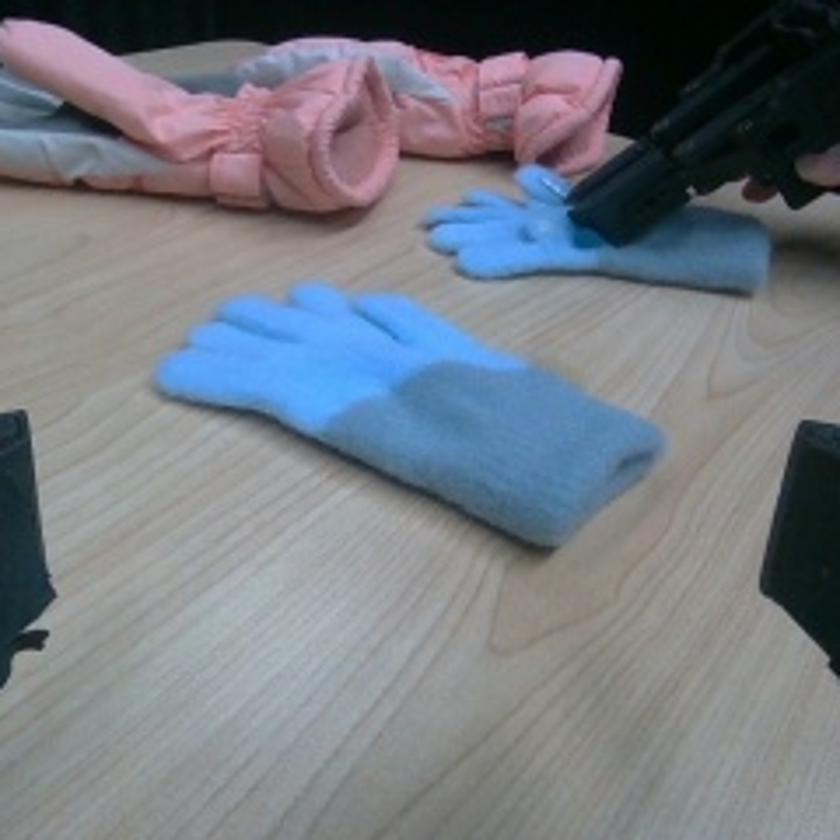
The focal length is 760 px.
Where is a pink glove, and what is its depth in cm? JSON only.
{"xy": [288, 148], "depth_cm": 29.1}
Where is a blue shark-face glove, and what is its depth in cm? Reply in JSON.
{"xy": [432, 407], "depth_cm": 19.5}
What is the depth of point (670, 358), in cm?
24.9
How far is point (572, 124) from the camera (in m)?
0.359
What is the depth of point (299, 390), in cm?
20.3
